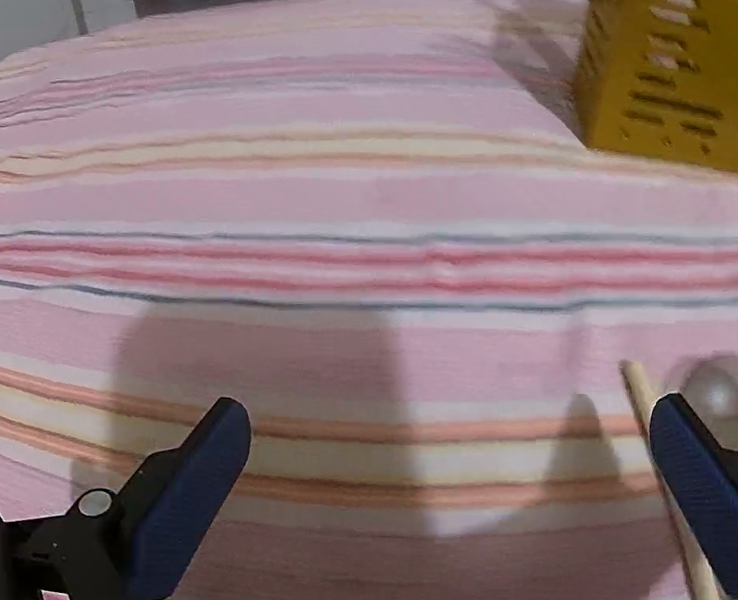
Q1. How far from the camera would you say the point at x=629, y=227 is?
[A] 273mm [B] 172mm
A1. [B]

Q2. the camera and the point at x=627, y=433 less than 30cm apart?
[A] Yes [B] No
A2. [A]

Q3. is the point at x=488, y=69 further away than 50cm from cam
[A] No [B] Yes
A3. [A]

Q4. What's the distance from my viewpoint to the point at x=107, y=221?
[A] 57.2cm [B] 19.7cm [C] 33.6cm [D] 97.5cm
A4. [B]

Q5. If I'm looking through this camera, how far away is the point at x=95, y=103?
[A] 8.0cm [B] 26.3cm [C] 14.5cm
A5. [B]

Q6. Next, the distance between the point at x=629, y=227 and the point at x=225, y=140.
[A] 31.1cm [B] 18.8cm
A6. [B]

